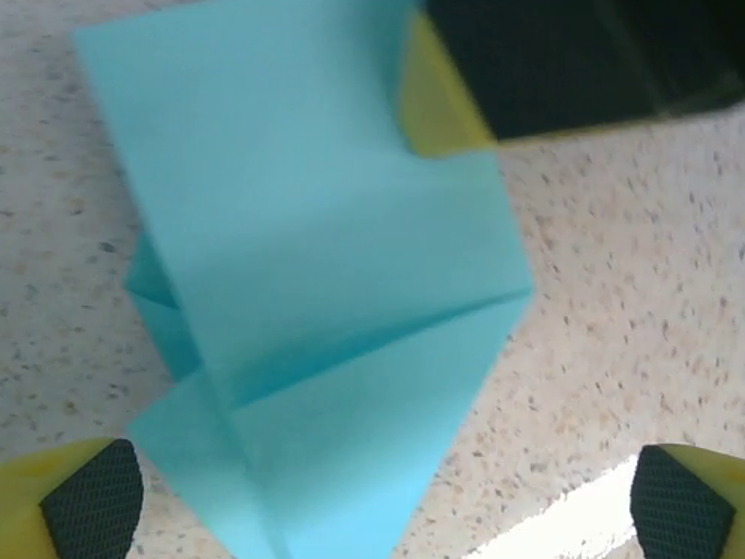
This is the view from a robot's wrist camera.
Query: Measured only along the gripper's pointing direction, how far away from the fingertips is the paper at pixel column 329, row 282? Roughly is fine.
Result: 7 centimetres
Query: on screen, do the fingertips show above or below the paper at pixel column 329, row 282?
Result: below
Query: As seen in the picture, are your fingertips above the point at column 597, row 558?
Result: yes
